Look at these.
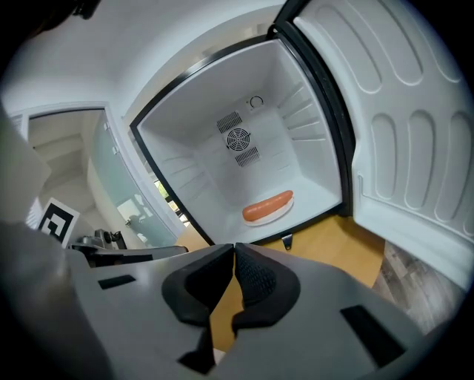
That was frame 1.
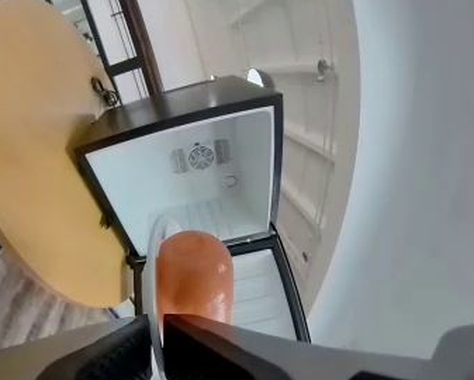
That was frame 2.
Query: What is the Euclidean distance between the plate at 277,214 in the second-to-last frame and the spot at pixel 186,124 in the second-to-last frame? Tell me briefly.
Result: Best guess: 0.404 m.
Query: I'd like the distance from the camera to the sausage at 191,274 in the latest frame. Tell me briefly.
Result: 0.111 m from the camera.
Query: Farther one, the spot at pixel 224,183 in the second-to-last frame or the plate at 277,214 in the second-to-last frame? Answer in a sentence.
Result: The spot at pixel 224,183 in the second-to-last frame is further away.
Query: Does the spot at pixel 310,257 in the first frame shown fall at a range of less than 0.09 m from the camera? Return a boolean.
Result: false
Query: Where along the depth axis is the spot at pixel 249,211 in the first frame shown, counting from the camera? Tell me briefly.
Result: About 0.339 m.
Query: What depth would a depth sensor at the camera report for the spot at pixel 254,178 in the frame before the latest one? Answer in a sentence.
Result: It's 0.436 m away.
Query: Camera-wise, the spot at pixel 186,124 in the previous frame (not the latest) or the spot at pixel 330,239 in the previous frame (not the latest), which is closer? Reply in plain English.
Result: The spot at pixel 330,239 in the previous frame (not the latest), I think.
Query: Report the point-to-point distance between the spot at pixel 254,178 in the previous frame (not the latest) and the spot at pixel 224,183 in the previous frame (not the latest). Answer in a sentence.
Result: The distance is about 0.124 m.
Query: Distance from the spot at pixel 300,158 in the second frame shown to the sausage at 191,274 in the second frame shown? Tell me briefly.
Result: Approximately 4.558 m.
